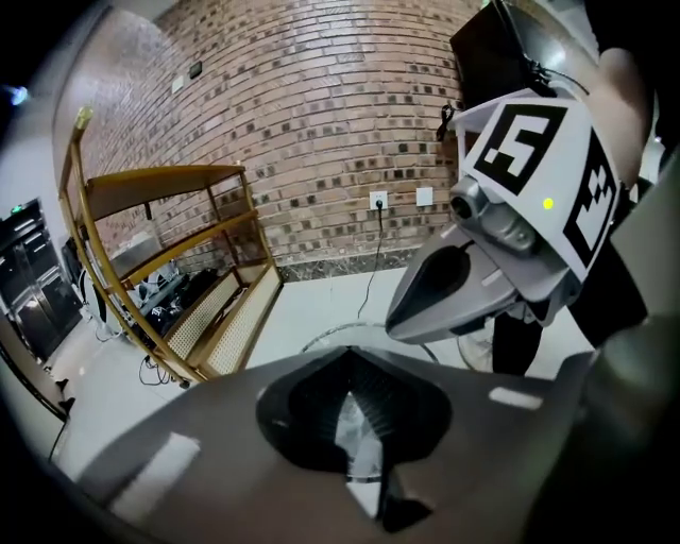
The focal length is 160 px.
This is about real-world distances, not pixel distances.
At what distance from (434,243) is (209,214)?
3.642ft

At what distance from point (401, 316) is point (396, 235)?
0.771 metres

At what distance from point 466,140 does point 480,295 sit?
82.9 cm

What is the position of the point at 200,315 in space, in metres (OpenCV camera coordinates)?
(-0.661, 0.208, 0.578)

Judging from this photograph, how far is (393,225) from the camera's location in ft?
2.657

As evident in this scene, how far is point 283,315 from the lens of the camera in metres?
0.714

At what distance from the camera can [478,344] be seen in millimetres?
410

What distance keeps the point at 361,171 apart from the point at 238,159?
620mm

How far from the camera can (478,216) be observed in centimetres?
8.6

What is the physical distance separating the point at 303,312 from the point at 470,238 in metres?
0.709

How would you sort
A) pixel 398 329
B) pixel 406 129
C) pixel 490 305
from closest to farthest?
pixel 490 305, pixel 398 329, pixel 406 129

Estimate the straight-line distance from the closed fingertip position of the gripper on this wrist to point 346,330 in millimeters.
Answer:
181

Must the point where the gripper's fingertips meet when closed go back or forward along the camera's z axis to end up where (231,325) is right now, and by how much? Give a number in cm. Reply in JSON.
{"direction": "forward", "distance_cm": 35.3}

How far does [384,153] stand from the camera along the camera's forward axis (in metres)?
0.638

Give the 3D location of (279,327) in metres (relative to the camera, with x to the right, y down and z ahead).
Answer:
(-0.279, 0.252, 0.647)

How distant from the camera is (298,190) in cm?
72.1

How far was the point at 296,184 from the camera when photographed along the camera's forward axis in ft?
2.317

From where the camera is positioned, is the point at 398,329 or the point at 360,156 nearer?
the point at 398,329

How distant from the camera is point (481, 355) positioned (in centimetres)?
37.9

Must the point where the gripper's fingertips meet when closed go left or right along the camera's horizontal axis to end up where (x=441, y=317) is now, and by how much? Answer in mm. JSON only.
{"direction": "right", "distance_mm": 58}

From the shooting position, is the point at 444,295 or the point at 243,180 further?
the point at 243,180

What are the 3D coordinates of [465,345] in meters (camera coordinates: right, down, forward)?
(0.404, 0.254, 0.430)

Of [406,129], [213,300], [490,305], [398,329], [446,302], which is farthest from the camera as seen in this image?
[213,300]

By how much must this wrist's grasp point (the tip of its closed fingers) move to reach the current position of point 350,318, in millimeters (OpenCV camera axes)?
(16, 148, 538)

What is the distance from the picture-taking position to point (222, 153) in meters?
0.598

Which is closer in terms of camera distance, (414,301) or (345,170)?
(414,301)

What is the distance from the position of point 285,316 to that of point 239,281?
43.6 cm
